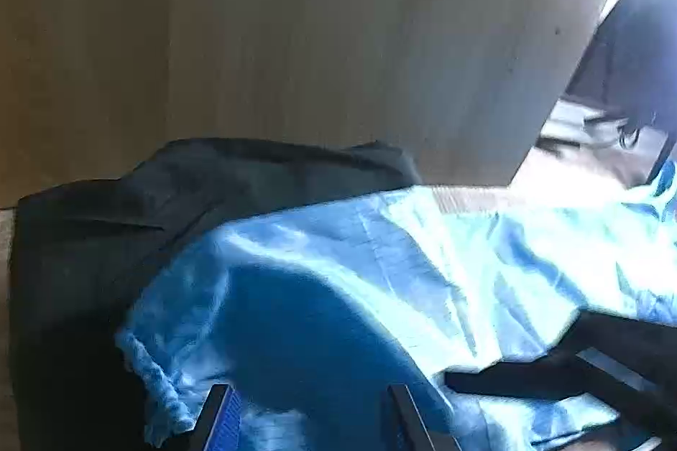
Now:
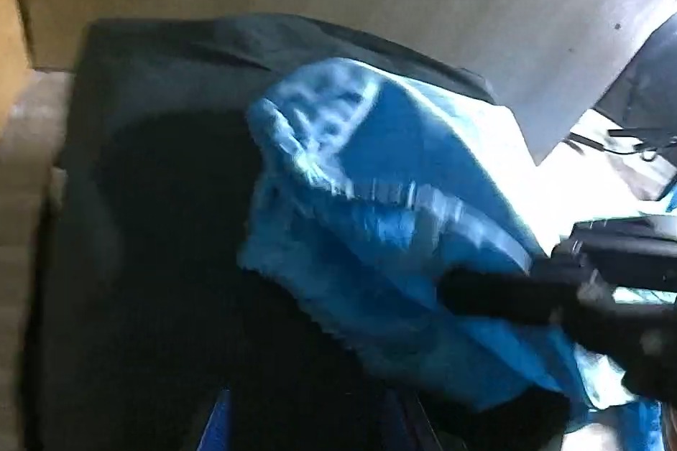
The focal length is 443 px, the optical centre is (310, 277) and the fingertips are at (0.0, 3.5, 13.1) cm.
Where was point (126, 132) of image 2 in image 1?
[42, 334]
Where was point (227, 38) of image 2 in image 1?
[122, 203]
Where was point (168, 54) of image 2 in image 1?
[71, 239]
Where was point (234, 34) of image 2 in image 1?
[129, 196]
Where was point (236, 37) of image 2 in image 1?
[130, 200]
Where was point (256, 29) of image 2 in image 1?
[149, 183]
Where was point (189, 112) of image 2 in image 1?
[87, 310]
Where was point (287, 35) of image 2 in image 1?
[179, 178]
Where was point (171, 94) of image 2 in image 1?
[74, 285]
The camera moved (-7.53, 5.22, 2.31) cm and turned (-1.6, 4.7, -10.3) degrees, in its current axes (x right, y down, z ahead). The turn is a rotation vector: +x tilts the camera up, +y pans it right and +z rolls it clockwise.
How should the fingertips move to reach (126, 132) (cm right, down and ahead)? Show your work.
Same point in image 1: (42, 334)
Lens distortion: too large to triangulate
Estimated depth ≈ 16.4 cm
Right of the camera ≈ -7.6 cm
Down from the camera ≈ -6.0 cm
Offset = (right, down, depth) - fingertips = (-7.6, -6.0, 16.4) - (0.0, 3.5, 13.1) = (-7.6, -9.5, 3.3) cm
Between the fingers? no
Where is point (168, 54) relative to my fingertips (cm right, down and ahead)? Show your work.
Same point in image 1: (71, 239)
Lens distortion: too large to triangulate
Estimated depth ≈ 18.8 cm
Right of the camera ≈ -6.9 cm
Down from the camera ≈ -10.9 cm
Offset = (right, down, depth) - fingertips = (-6.9, -10.9, 18.8) - (0.0, 3.5, 13.1) = (-6.9, -14.4, 5.7) cm
Between the fingers? no
